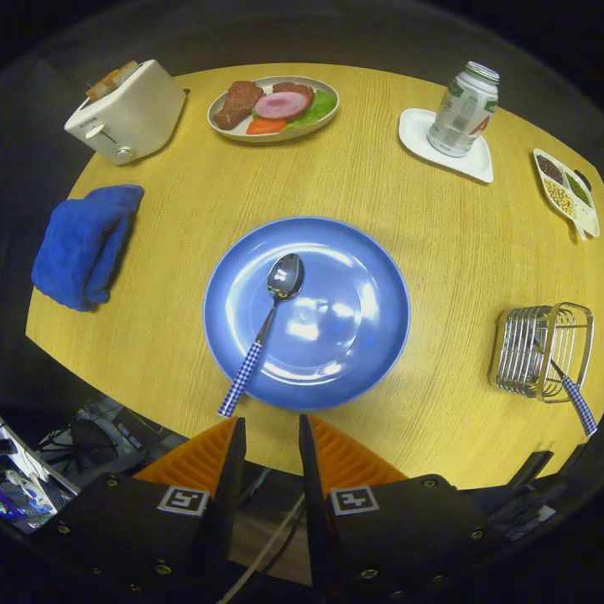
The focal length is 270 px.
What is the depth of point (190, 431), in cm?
29.4
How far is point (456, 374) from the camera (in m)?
0.246
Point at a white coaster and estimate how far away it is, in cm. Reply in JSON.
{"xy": [417, 134], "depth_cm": 27.1}
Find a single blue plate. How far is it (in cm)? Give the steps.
Position in the image: (361, 310)
Edges: (203, 314), (409, 314)
Span in the image = 409 - 203 = 206 px
True span ~ 20.6 cm
Distance from the camera = focal length * true span / span in the image = 270 * 20.6 / 206 = 27.0 cm
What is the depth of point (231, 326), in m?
0.287
